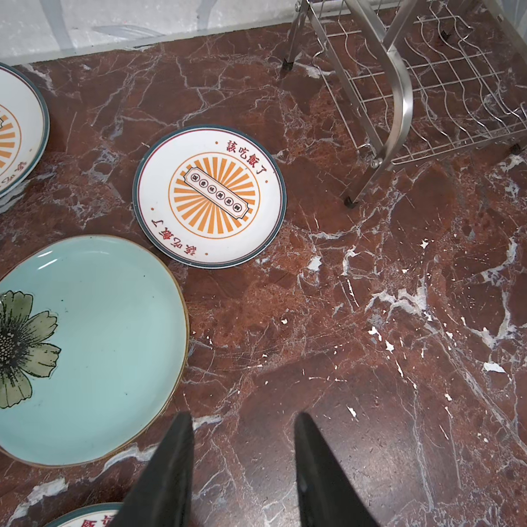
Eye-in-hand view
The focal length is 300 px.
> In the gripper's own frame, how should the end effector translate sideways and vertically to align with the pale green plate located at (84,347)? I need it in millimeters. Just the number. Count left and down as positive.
[163, 115]
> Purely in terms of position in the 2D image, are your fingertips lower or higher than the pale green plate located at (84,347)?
lower
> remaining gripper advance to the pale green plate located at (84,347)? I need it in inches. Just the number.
6.5
